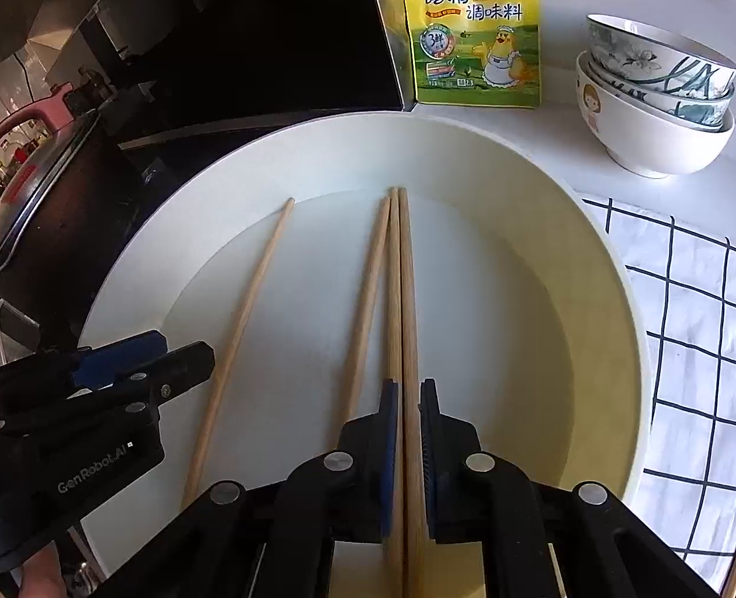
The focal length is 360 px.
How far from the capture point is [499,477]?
0.067 m

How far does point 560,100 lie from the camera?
0.903 ft

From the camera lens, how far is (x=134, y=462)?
3.18 inches

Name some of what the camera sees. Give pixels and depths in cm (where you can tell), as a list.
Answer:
- checked cloth (725, 332)
- wide white plate (591, 274): 12.2 cm
- lone chopstick (246, 313): 21.0 cm

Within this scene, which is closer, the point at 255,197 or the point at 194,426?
the point at 194,426

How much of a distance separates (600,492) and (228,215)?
0.257 m

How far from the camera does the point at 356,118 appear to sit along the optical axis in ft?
0.635

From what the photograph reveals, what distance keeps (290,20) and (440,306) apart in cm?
30.2

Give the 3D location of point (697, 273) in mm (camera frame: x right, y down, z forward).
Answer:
(207, -19, 157)

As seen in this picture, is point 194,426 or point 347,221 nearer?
point 194,426

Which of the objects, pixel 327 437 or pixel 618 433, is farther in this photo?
pixel 327 437

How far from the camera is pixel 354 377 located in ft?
0.560

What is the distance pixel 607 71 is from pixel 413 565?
30.1cm

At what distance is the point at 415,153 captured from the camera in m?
0.196

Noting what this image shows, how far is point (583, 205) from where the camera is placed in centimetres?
12.1

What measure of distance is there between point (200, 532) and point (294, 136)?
21.4 centimetres

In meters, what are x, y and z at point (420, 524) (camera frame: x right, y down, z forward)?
(0.020, 0.094, 0.128)

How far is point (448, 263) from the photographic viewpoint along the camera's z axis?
7.52 inches
